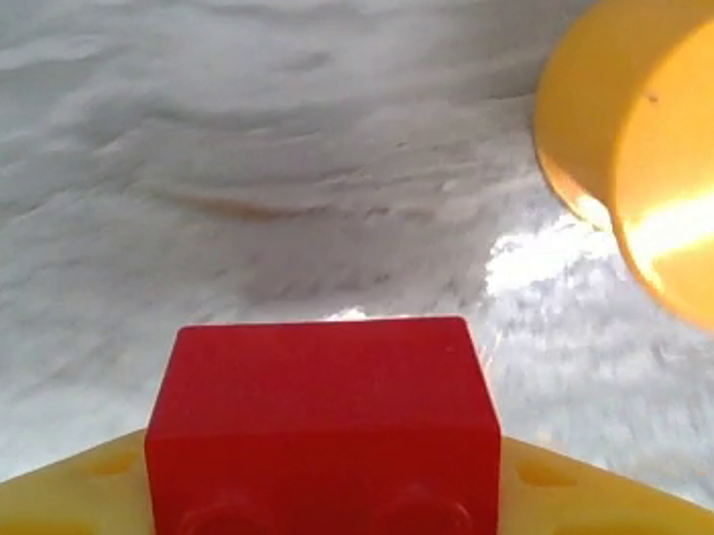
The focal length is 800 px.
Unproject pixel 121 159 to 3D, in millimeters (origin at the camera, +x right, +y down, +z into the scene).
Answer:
(-34, -15, 113)

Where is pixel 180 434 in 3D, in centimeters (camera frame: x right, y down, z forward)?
(-1.5, 1.4, 7.0)

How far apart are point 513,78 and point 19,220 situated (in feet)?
0.24

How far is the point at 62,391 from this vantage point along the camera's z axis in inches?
4.99

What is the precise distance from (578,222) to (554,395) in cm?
2.9

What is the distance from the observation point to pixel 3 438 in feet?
0.42

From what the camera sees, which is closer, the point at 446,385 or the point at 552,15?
the point at 446,385

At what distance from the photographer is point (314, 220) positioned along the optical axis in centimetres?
11.8

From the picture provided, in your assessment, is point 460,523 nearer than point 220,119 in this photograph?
Yes

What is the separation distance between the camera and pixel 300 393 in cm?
7.6

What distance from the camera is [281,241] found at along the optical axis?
11.9cm

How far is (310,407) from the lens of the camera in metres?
0.07

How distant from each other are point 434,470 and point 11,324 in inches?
3.08

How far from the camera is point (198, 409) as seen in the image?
7.4cm

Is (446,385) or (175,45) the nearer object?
(446,385)

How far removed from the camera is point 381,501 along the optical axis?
0.239 ft

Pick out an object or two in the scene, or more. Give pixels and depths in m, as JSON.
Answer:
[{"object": "small red brick", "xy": [324, 509], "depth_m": 0.073}]

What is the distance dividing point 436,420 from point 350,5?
2.35 inches
